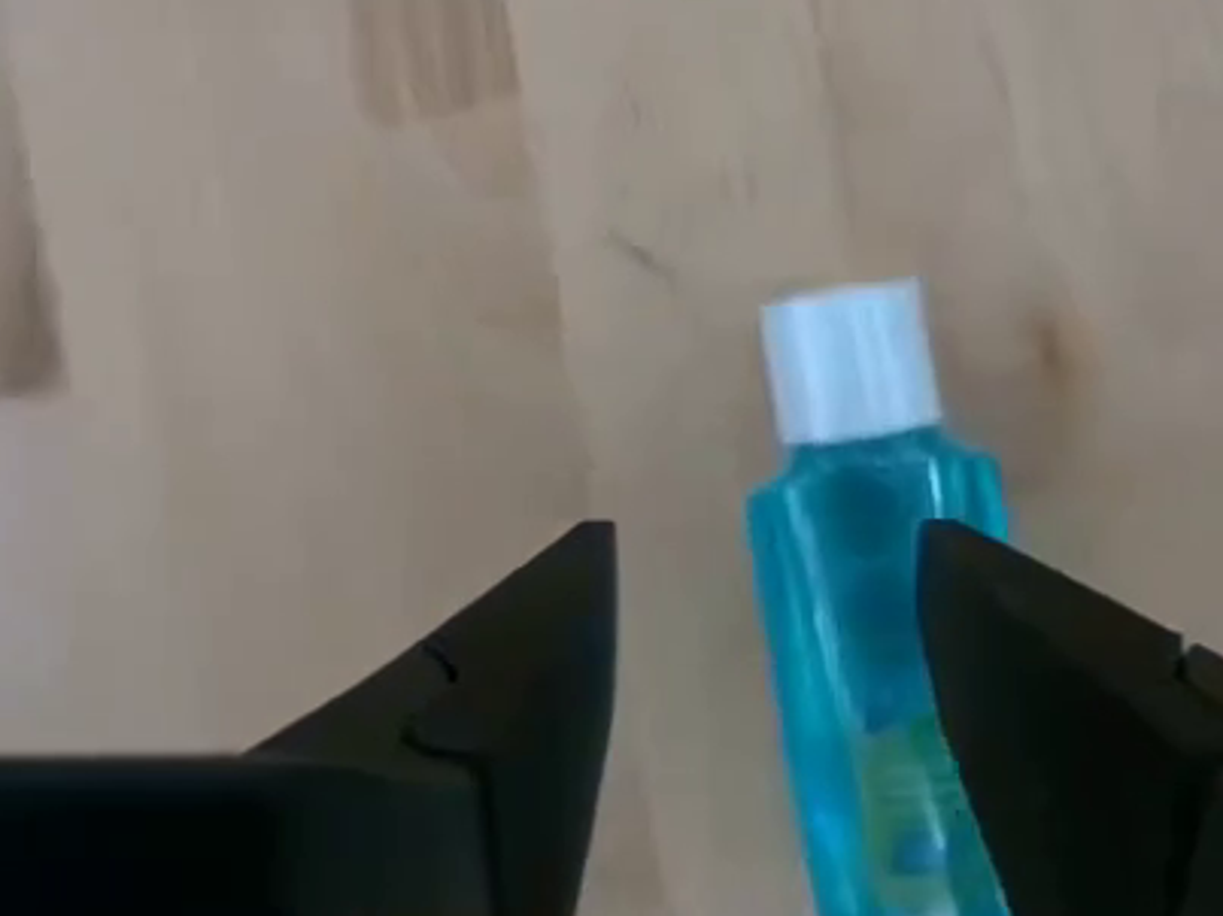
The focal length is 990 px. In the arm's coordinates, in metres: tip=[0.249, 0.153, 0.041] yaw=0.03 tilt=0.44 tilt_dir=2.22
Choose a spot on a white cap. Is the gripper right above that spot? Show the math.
White cap: at (845, 344)
Spot straight below the gripper: (798, 530)
Error right in the picture ≈ 0.006 m
Error up in the picture ≈ 0.025 m
Picture right, in the arm's axes = (cos(yaw), sin(yaw)) = (cos(0.03), sin(0.03)) = (1.000, 0.030)
Picture up, in the arm's axes = (-sin(yaw), cos(yaw)) = (-0.030, 1.000)
Move = error right · picture right + error up · picture up = 0.006 · (1.000, 0.030) + 0.025 · (-0.030, 1.000) = (0.005, 0.025) m
Goal = tip + move = (0.249, 0.153) + (0.005, 0.025) = (0.254, 0.178) m
Distance to move = √(0.005² + 0.025²) = 0.025 m
Lined up (within 0.02 m)? 0.025 ≥ 0.02, so no
